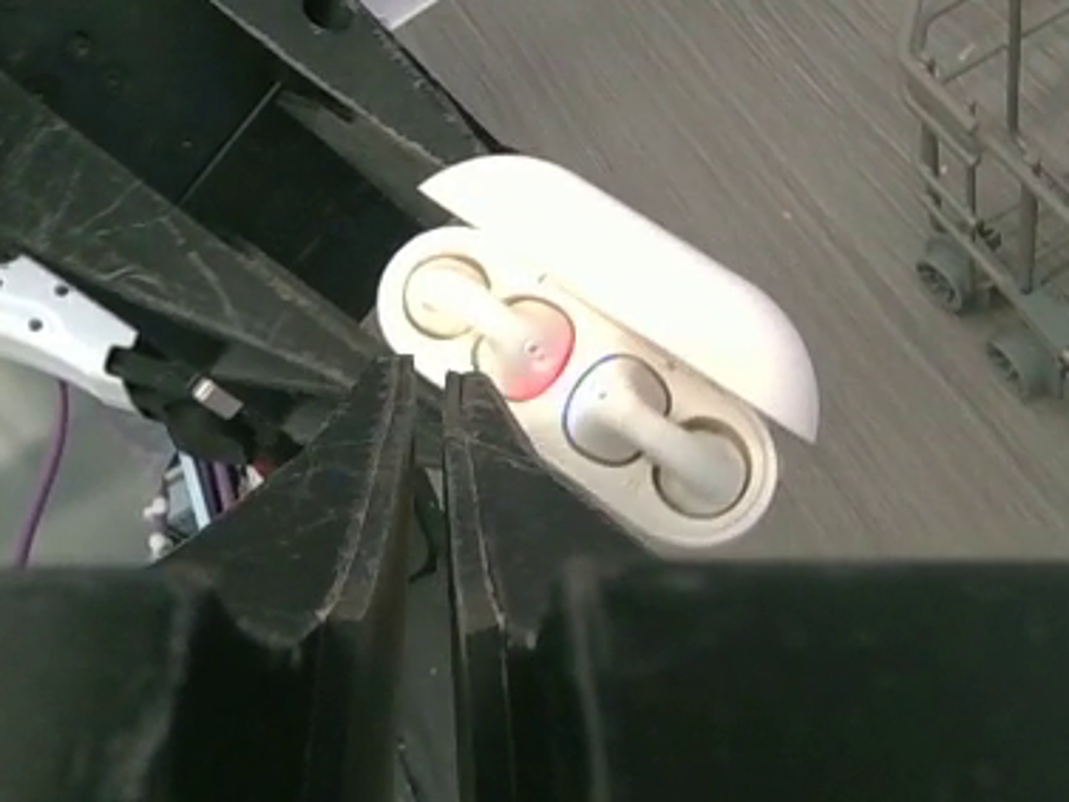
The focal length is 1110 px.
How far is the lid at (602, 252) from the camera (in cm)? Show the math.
True size ≈ 5.7 cm
Endpoints: (463, 164), (816, 386)
Size in pixels = √((816 - 463)² + (386 - 164)²) = 417 px
Depth = focal length × true size / size in pixels = 1110 × 5.7 / 417 = 15.2 cm
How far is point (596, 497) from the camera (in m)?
0.158
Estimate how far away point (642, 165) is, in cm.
58.2
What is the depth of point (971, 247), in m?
0.413
